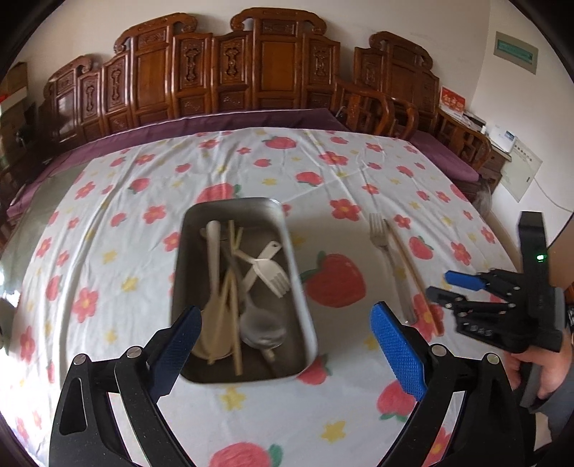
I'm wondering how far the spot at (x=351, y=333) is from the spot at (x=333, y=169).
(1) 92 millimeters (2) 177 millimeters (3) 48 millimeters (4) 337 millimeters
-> 4
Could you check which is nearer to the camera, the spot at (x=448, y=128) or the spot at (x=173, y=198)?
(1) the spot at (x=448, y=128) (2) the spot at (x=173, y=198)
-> 2
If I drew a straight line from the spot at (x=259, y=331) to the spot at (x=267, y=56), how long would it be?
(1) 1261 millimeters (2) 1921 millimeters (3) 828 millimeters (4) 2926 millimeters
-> 1
